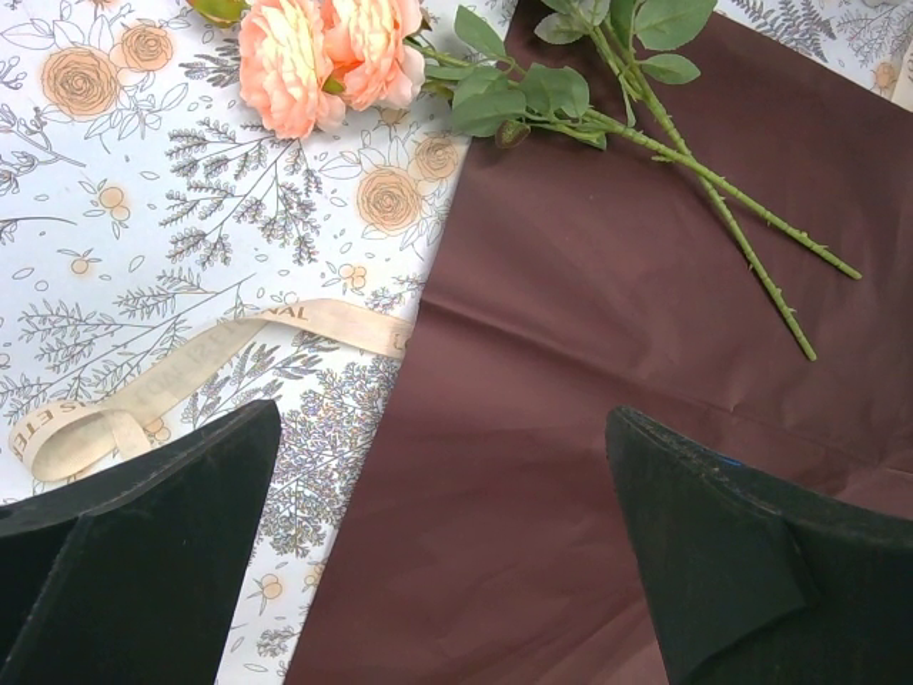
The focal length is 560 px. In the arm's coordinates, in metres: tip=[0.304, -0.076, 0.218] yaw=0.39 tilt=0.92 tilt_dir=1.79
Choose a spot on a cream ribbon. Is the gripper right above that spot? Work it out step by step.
Cream ribbon: pixel (62, 438)
Spot straight below the gripper: (373, 384)
Offset right in the picture ≈ -0.170 m
Offset up in the picture ≈ -0.030 m
Picture right, in the arm's axes = (cos(yaw), sin(yaw)) = (cos(0.39), sin(0.39)) = (0.925, 0.380)
Picture up, in the arm's axes = (-sin(yaw), cos(yaw)) = (-0.380, 0.925)
Move = offset right · picture right + offset up · picture up = -0.170 · (0.925, 0.380) + (-0.030) · (-0.380, 0.925) = (-0.146, -0.092) m
Goal = tip + move = (0.304, -0.076) + (-0.146, -0.092) = (0.158, -0.168) m
Distance to move = √((-0.146)² + (-0.092)²) = 0.173 m
Lined up (within 0.02 m)? 0.173 ≥ 0.02, so no
